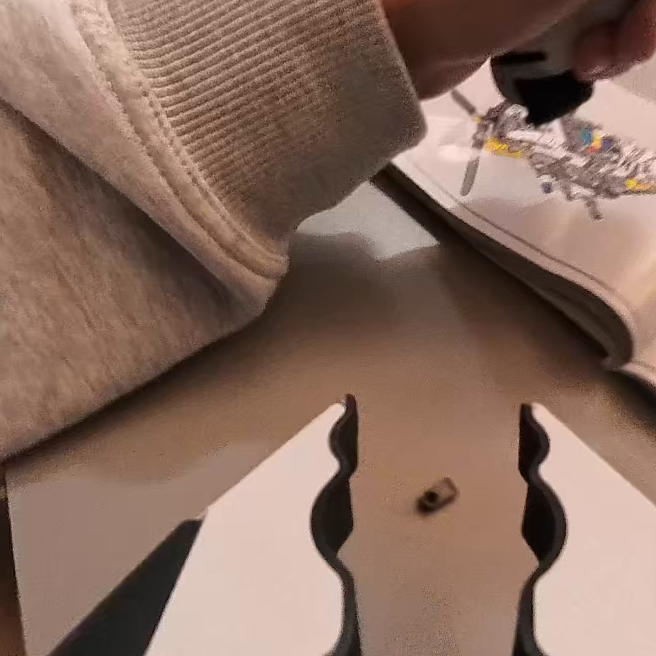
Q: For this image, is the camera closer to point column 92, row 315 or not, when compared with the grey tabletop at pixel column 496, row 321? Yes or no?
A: yes
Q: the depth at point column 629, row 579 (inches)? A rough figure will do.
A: Close to 3 inches.
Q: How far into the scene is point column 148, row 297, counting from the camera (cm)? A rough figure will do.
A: About 20 centimetres from the camera.
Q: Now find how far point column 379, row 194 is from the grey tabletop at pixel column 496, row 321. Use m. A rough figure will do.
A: That's roughly 0.08 metres.
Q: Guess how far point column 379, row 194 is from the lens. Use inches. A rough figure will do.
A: The depth is 11 inches.
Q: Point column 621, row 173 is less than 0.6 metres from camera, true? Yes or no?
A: yes
